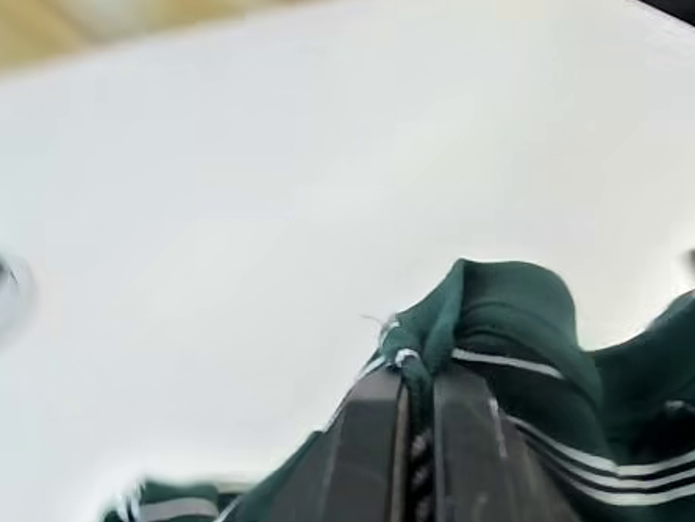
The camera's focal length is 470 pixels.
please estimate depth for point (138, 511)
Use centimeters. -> Point (138, 511) sits about 12.2cm away.
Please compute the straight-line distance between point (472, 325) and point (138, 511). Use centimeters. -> Just about 9.9cm.
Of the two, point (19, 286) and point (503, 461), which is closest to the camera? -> Should be point (503, 461).
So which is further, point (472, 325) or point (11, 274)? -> Point (11, 274).
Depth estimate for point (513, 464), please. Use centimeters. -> That's 6.0cm.
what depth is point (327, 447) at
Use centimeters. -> About 6.6cm.
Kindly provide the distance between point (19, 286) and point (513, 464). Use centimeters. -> Around 19.2cm, point to point.
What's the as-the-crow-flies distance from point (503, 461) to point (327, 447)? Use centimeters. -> Roughly 2.5cm in a straight line.
